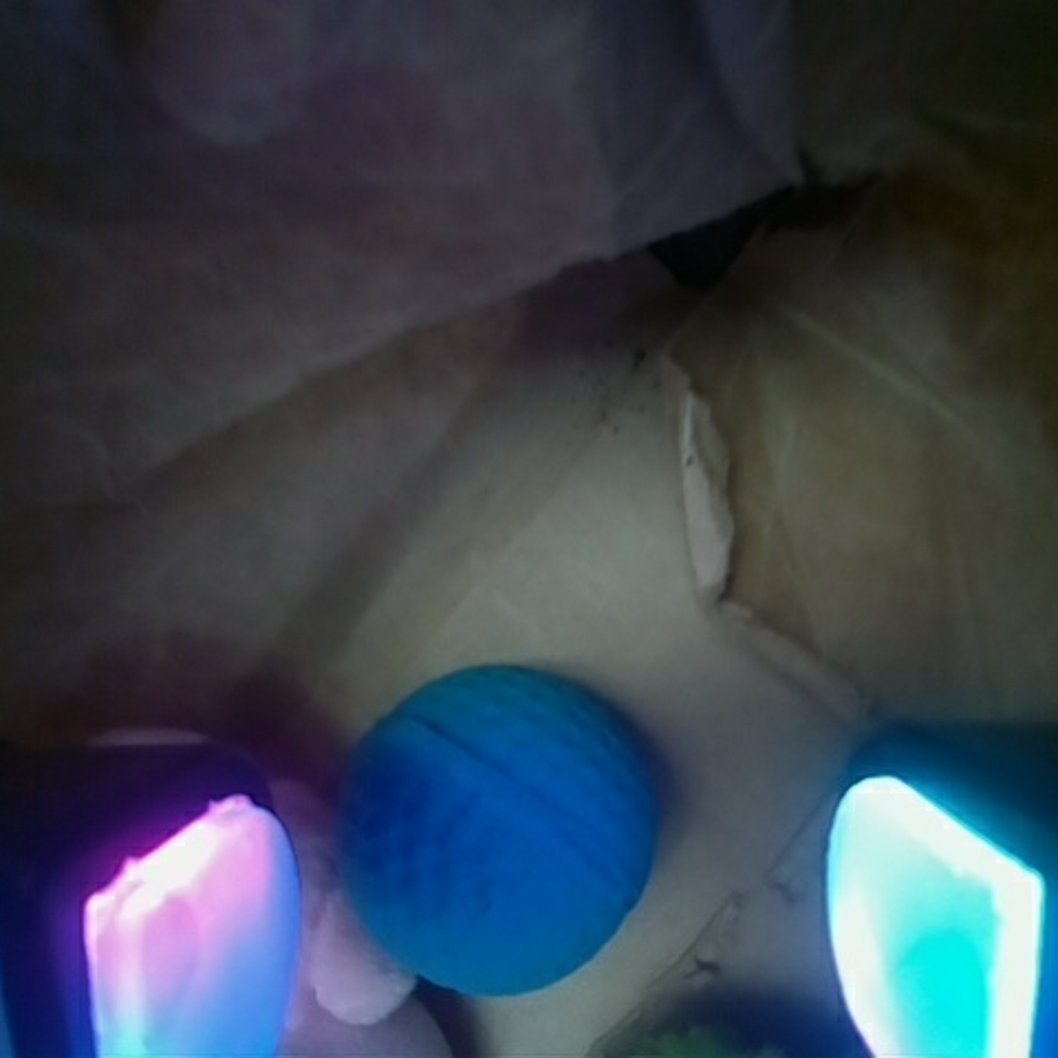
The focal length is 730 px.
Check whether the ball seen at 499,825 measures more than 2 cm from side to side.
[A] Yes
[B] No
A
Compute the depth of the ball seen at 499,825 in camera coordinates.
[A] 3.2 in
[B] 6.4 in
A
